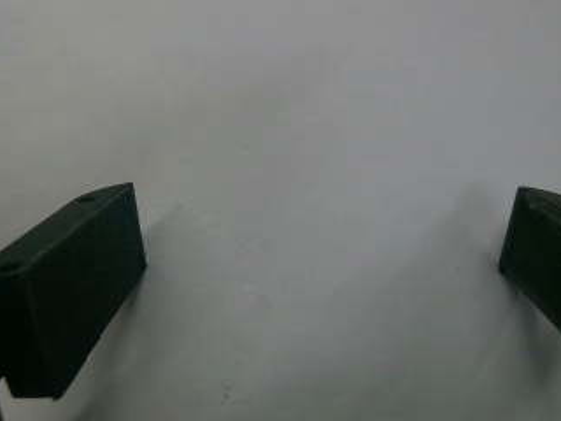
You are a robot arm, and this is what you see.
How far away from the viewer does pixel column 379, row 397 sit in meters? A rough figure will do. Digits only.
=> 0.08
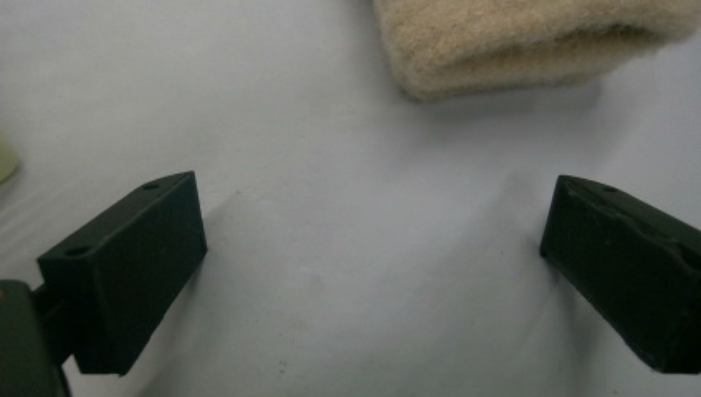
How far away from the viewer does pixel column 483, row 146 sit in meters? A rough figure will do. Digits only.
=> 0.11
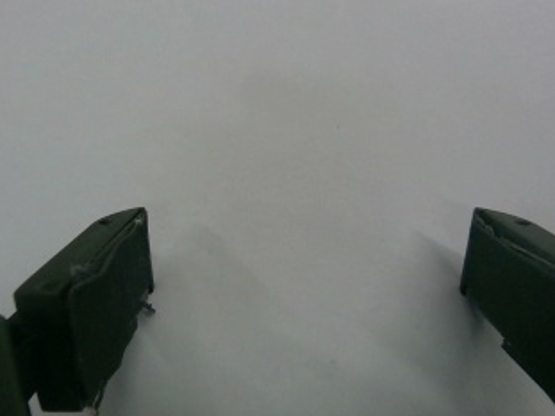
How far away from the viewer does pixel column 348, row 324 sit in meters? A rough figure will do. Digits only.
=> 0.10
